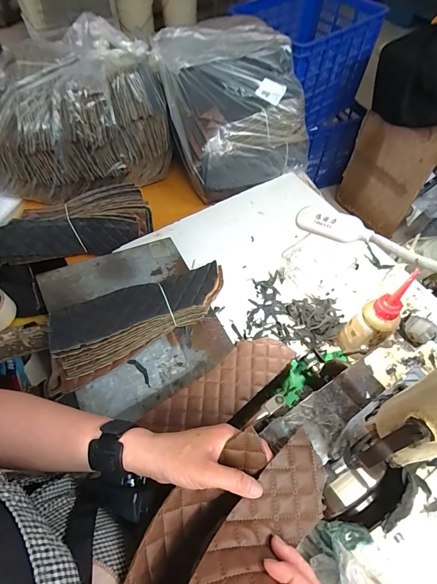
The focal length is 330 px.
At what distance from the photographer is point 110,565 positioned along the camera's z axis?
10.04 inches

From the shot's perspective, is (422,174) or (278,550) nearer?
(278,550)

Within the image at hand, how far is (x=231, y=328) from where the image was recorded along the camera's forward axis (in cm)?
54.9

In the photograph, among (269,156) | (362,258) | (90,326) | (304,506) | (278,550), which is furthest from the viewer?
(269,156)

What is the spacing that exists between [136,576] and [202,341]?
0.33m

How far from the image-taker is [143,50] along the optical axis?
28.47 inches

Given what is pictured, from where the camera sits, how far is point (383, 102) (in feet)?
4.71

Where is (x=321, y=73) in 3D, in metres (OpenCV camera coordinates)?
(0.423, -0.870, 1.478)

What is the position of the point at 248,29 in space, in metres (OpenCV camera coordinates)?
(0.062, -0.534, 0.764)

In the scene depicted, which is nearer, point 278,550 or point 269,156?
point 278,550

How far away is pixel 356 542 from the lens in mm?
269

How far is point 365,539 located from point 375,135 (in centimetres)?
165.6

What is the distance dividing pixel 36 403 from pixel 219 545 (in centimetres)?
22.4

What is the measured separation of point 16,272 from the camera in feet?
2.19

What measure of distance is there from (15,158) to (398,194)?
1511mm

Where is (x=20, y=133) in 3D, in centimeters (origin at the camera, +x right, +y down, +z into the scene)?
(-36.8, -28.4, 65.1)

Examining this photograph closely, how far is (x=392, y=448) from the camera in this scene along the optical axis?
220 mm

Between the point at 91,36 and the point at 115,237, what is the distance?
384 millimetres

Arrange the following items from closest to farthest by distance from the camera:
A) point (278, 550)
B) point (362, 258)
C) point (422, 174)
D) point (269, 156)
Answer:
point (278, 550), point (362, 258), point (269, 156), point (422, 174)

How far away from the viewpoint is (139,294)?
0.51 m

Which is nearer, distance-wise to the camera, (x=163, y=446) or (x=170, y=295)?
(x=163, y=446)

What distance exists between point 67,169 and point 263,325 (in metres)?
0.53

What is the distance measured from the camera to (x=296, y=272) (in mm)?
596
